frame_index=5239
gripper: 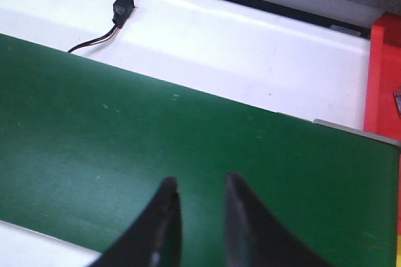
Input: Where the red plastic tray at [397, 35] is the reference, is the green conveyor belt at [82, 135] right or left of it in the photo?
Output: Left
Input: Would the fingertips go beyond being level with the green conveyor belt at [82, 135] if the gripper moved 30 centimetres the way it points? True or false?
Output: True
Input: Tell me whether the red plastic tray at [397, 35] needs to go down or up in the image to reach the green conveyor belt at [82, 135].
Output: Down
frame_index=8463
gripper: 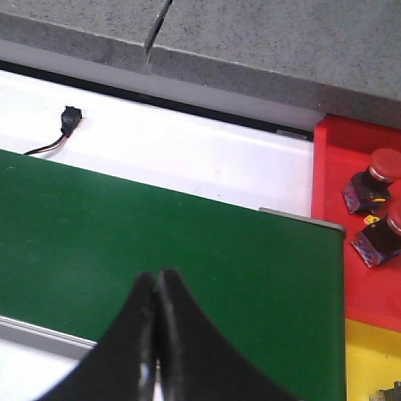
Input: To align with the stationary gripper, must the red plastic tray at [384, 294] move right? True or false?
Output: False
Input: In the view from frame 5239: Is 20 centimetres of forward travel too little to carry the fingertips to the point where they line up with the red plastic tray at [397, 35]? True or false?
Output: True
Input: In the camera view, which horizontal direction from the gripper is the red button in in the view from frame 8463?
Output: Right
